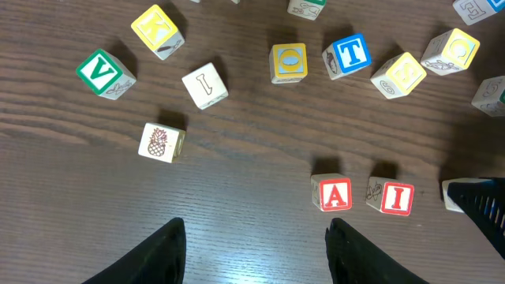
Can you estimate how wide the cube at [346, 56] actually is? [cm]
4.0 cm.

